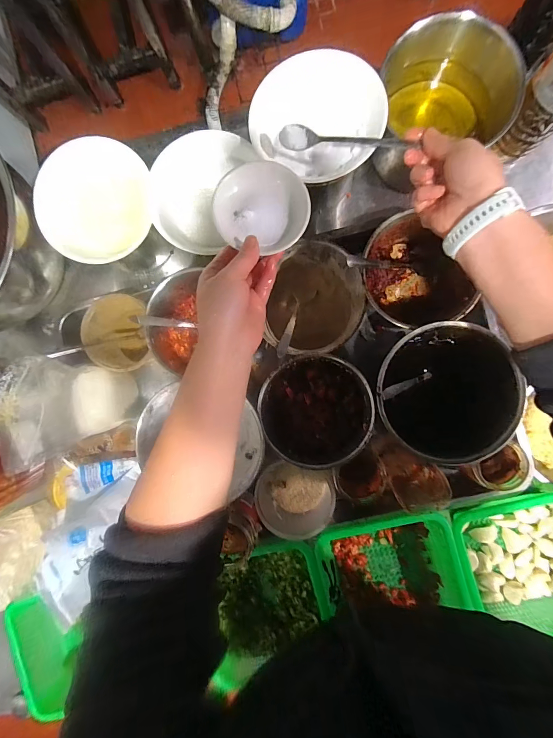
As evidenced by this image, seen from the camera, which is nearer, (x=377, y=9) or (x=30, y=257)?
(x=30, y=257)

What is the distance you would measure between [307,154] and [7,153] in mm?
1516

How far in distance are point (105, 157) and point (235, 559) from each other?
50.8cm

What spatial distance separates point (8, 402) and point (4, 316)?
20.8 cm

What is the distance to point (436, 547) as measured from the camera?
461 mm

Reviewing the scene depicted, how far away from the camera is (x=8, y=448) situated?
0.342 m

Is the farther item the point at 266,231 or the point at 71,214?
the point at 71,214

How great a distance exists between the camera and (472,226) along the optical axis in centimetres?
27.4

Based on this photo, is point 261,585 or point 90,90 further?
point 90,90

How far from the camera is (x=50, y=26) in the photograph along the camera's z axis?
3.625ft

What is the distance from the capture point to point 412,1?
1.272m

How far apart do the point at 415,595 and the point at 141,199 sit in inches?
25.69

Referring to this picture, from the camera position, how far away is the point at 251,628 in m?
0.482

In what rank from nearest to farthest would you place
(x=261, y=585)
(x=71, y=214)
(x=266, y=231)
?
1. (x=266, y=231)
2. (x=71, y=214)
3. (x=261, y=585)

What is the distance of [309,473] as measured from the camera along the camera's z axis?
48.3 centimetres

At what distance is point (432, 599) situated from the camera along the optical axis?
0.478m

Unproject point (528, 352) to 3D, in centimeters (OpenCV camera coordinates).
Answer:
(21.1, -1.3, 28.2)

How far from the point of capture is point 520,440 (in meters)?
0.436

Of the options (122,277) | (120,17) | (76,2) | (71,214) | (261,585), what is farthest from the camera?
(76,2)

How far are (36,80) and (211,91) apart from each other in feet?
2.170

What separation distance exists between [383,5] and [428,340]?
1.614m

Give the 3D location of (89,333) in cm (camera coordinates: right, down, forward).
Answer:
(-25.4, -4.8, 45.7)

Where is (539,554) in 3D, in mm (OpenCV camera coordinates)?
(363, 255, 463)
